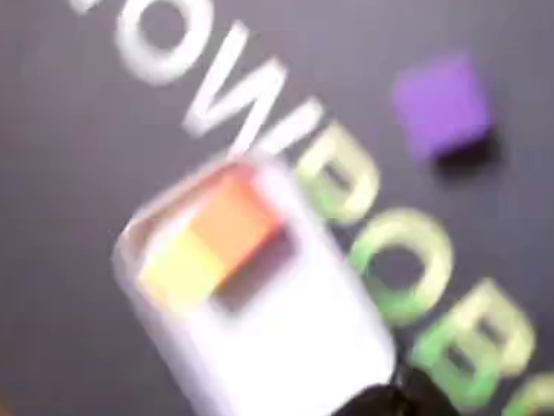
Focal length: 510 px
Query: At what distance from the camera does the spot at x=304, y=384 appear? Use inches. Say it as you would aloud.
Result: eight inches
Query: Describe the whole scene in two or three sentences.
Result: A white tray holds an orange block and a yellow block side by side. A purple block sits apart from the tray, and large white and yellow-green letters run diagonally across the view. Part of something black shows at the bottom edge.
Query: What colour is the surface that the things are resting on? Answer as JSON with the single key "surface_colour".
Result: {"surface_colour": "dark grey"}
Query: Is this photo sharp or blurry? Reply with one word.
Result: Blurry
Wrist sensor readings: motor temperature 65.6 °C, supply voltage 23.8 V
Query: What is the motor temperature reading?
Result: 65.6 °C
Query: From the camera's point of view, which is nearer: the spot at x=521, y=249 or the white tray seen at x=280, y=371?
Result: the spot at x=521, y=249
